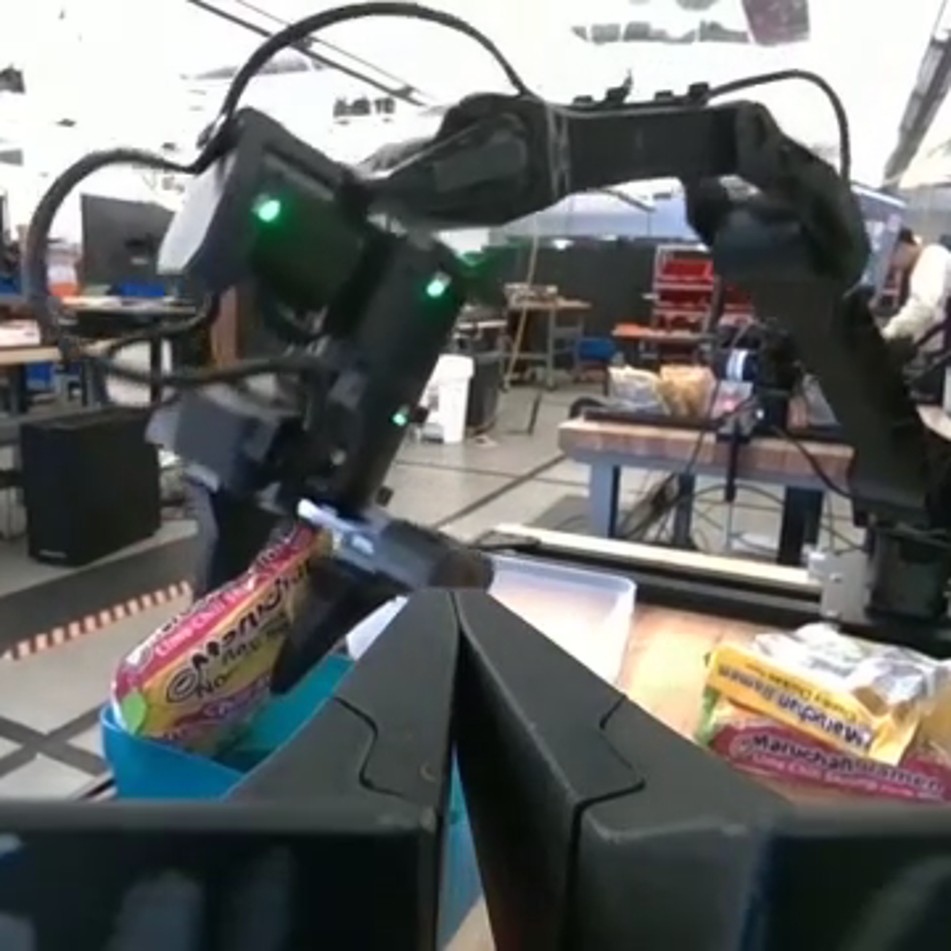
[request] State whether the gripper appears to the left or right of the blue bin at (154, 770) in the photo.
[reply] right
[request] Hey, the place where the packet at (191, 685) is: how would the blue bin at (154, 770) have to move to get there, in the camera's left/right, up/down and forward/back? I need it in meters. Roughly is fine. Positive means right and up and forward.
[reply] (0.01, 0.03, 0.01)
